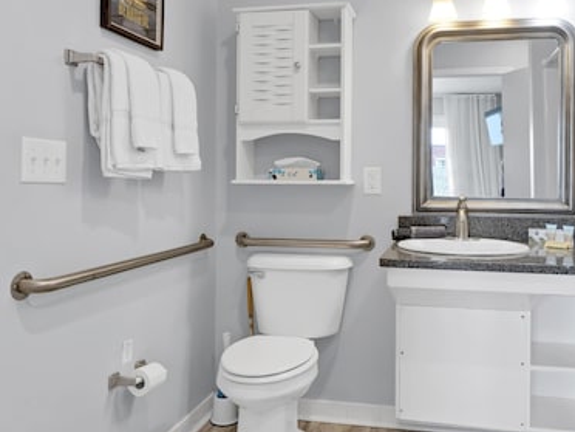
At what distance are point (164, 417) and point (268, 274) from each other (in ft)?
2.35

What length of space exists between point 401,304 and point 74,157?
1.29 m

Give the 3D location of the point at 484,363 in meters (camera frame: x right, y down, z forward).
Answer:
(0.76, 0.56, 1.93)

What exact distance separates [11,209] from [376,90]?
1.59 m

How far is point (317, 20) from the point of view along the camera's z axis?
2448 millimetres

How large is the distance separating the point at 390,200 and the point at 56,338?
146cm

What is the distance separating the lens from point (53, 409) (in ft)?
5.47

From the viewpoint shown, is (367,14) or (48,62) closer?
(48,62)

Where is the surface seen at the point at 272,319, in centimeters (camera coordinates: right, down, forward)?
(-6, 47, 242)

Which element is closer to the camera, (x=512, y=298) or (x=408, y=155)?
(x=512, y=298)

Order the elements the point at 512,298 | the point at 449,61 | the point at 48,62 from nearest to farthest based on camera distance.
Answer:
the point at 48,62 < the point at 512,298 < the point at 449,61

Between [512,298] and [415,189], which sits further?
[415,189]

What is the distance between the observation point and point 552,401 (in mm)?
2148

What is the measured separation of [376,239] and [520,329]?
2.57ft

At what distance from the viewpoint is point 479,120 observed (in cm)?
228

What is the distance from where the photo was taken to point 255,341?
2.17 meters

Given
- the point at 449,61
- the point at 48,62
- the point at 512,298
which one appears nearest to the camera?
the point at 48,62

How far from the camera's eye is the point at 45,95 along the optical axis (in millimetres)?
1577

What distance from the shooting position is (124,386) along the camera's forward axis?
1.95 meters

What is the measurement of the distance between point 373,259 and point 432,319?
0.53m

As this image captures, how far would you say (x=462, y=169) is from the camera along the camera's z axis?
231cm

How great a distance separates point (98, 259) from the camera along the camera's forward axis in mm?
1828

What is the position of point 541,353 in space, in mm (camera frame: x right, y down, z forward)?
(1073, 579, 2085)
